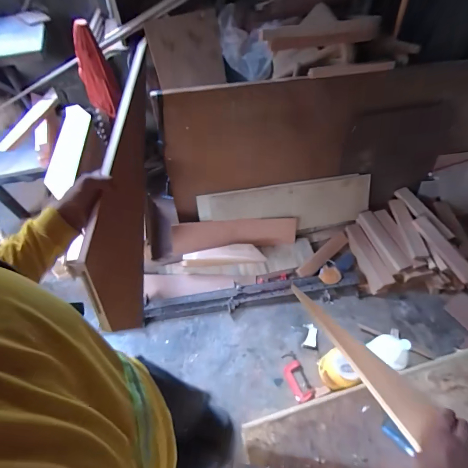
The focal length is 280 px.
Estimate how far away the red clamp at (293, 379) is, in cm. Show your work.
Edges: (284, 354), (308, 401)
True span ~ 25.6 cm
Apparent span = sqrt((308 - 284)**2 + (401 - 354)**2) = 53 px
Depth = focal length * true span / apparent span = 280 * 25.6 / 53 = 135.2 cm
